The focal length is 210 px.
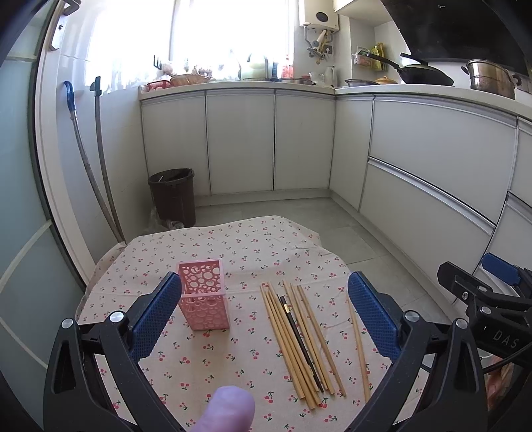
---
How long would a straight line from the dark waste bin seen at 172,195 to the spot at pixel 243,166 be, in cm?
48.6 centimeters
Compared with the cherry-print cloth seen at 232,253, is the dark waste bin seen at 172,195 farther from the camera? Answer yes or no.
Yes
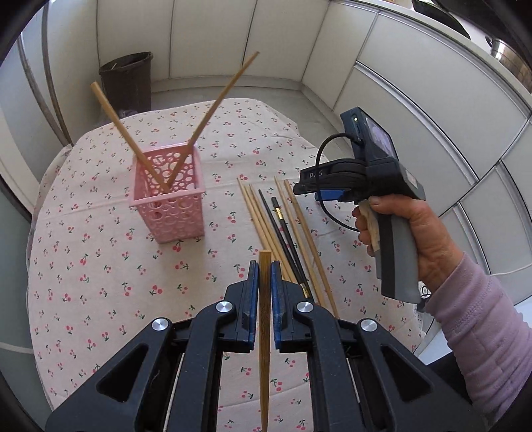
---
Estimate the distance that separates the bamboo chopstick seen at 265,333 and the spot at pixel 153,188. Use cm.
21.3 centimeters
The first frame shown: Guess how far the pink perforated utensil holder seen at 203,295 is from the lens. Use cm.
25.7 centimeters
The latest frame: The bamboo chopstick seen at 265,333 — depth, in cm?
12.5 centimeters
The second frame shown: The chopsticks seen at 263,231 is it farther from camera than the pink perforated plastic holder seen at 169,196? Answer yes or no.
Yes
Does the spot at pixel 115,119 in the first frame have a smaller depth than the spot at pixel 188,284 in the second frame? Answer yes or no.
No
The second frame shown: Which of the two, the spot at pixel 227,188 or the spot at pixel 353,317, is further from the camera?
The spot at pixel 227,188
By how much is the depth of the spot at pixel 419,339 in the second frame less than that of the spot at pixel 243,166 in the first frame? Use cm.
100.2 centimeters
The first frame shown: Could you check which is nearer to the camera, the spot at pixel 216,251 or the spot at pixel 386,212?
The spot at pixel 216,251
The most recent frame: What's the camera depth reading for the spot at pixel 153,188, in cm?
23.2 centimeters
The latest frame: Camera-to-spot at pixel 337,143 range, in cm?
94.4 centimeters
